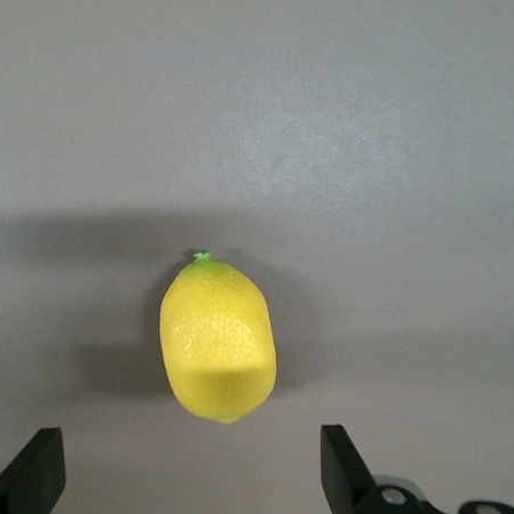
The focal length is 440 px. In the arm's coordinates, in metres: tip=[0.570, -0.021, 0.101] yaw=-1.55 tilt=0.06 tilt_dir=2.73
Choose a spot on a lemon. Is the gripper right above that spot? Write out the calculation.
Lemon: at (217, 345)
Spot straight below the gripper: (201, 380)
Gap right in the image ≈ 0.008 m
Gap up in the image ≈ 0.018 m
Image right, in the arm's axes = (cos(yaw), sin(yaw)) = (cos(-1.55), sin(-1.55)) = (0.021, -1.000)
Image up, in the arm's axes = (-sin(yaw), cos(yaw)) = (1.000, 0.021)
Move = gap right × image right + gap up × image up = 0.008 × (0.021, -1.000) + 0.018 × (1.000, 0.021) = (0.018, -0.008) m
Goal = tip + move = (0.570, -0.021) + (0.018, -0.008) = (0.588, -0.029) m
Distance to move = √(0.018² + (-0.008)²) = 0.01970 m
Lined up (within 0.02 m)? 0.01970 < 0.02, so yes
